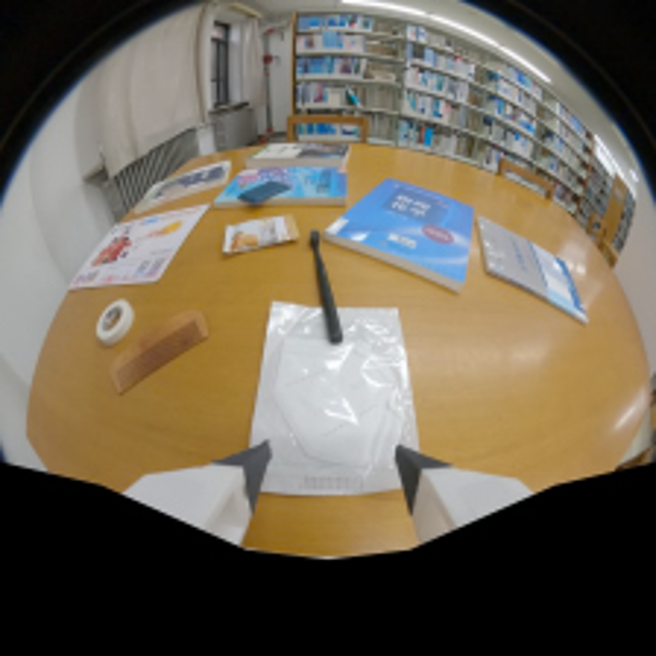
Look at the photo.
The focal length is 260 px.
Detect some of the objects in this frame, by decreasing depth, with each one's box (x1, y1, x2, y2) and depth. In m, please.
- wooden chair: [287, 114, 369, 144]; 0.870 m
- magazine: [135, 161, 231, 214]; 0.527 m
- blue book: [214, 167, 348, 208]; 0.450 m
- blue book: [325, 179, 474, 290]; 0.363 m
- magazine: [70, 205, 208, 290]; 0.362 m
- small snack packet: [223, 217, 299, 255]; 0.353 m
- black toothbrush: [310, 231, 343, 343]; 0.270 m
- brown wooden comb: [111, 310, 208, 392]; 0.255 m
- white mask package: [252, 302, 419, 495]; 0.206 m

